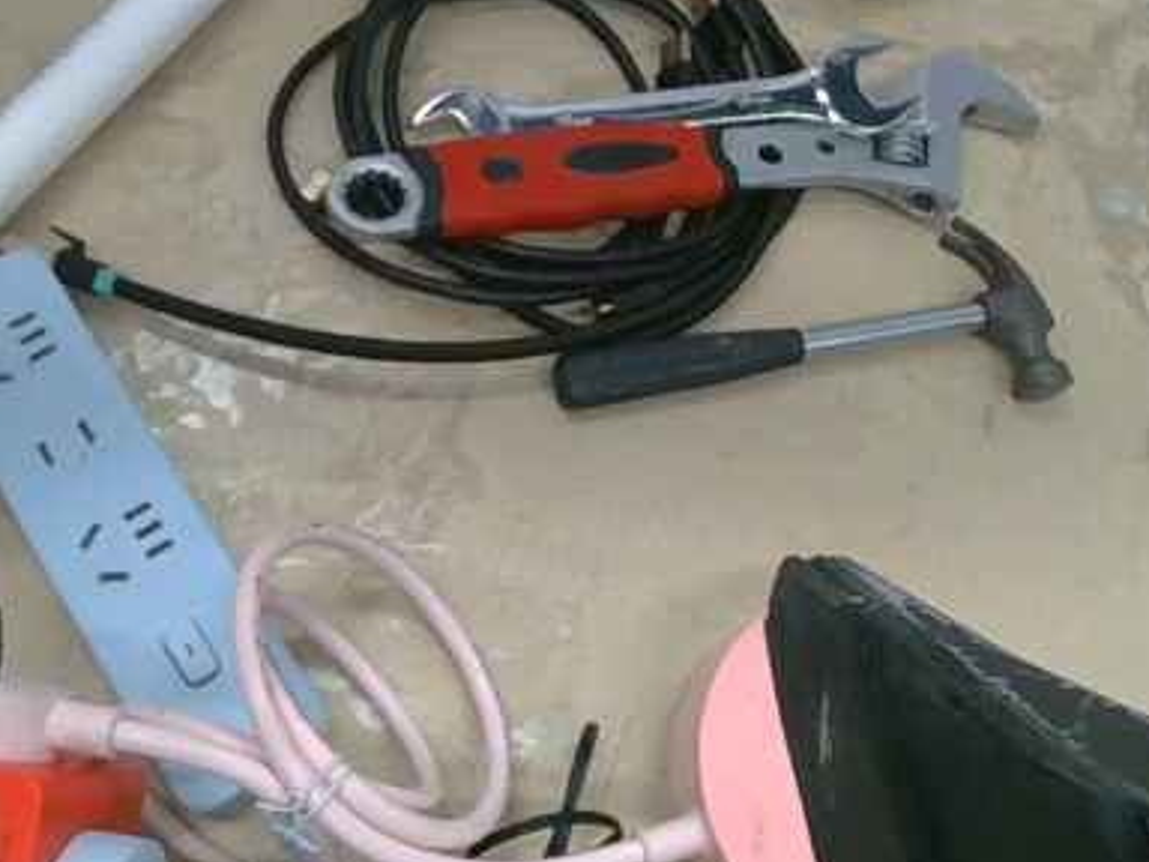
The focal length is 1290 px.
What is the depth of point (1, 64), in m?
0.44
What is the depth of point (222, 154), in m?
0.43
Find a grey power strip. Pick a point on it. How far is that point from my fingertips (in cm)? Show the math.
Where the fingertips would meet: pixel (402, 579), depth ≈ 14.8 cm
Grey power strip: pixel (103, 507), depth ≈ 35.3 cm
Ahead = object depth − fingertip depth = 35.3 − 14.8 = 20.5 cm
Right of the fingertips ≈ -9.3 cm
Down from the fingertips ≈ 1.4 cm
Distance = √(ahead² + right² + down²) = √(20.5² + (-9.3)² + 1.4²) = 22.6 cm
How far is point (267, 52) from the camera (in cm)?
45.1
